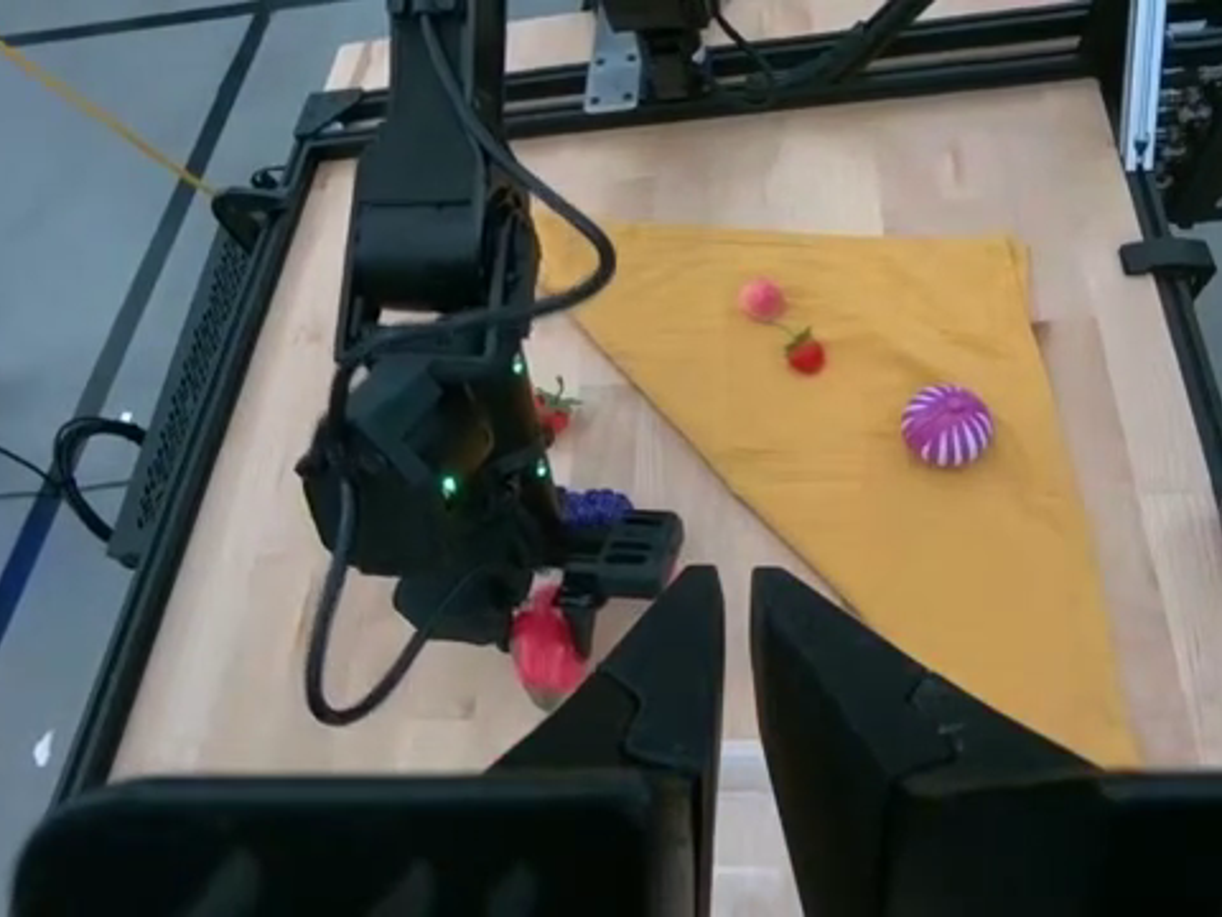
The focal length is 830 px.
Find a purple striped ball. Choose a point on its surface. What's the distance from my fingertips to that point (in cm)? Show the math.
Where the fingertips would meet: pixel (739, 608), depth ≈ 11.0 cm
Purple striped ball: pixel (948, 429), depth ≈ 51.8 cm
Ahead = object depth − fingertip depth = 51.8 − 11.0 = 40.8 cm
Right of the fingertips ≈ 17.0 cm
Down from the fingertips ≈ -4.1 cm
Total distance = √(ahead² + right² + down²) = √(40.8² + 17.0² + (-4.1)²) = 44.4 cm
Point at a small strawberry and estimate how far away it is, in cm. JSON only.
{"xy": [805, 355], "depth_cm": 58.9}
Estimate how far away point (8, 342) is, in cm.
194.9
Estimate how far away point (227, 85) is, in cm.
231.6
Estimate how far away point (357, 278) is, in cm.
34.9
